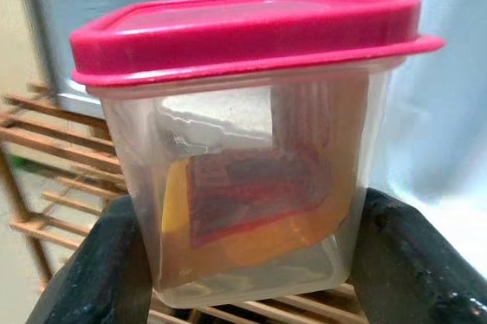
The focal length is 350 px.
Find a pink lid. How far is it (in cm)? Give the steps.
Location: (238, 34)
Opposite edges: (73, 51), (419, 13)
Size in pixels = √((419 − 73)² + (51 − 13)²) = 348 px
True size ≈ 5.8 cm
Depth = focal length × true size ÷ size in pixels = 350 × 5.8 ÷ 348 = 5.8 cm
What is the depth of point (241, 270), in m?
0.088
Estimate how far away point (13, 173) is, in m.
0.495
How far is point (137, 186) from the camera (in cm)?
7.1
